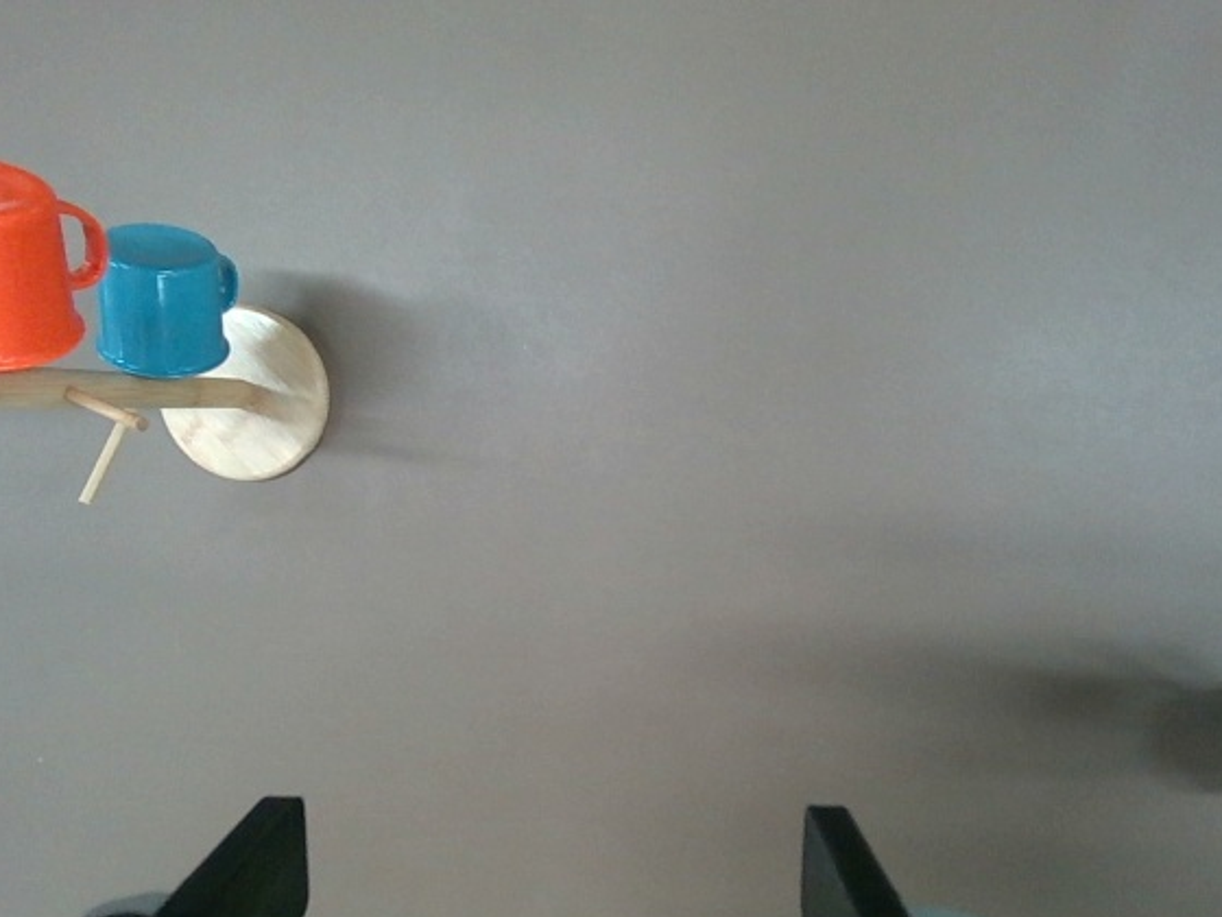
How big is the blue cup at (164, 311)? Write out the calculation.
Physical size ≈ 9.1 cm
Opposite edges: (155, 375), (178, 227)
Apparent size = sqrt((178 - 155)^2 + (375 - 227)^2) = 150 px
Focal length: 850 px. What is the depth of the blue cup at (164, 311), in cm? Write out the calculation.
Depth = focal length * physical size / apparent size = 850 * 9.1 / 150 = 51.6 cm
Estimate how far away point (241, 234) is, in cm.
63.0
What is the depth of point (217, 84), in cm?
61.6
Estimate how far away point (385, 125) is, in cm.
61.1
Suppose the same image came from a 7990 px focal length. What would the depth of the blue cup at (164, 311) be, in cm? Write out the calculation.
Depth = focal length * physical size / apparent size = 7990 * 9.1 / 150 = 484.7 cm
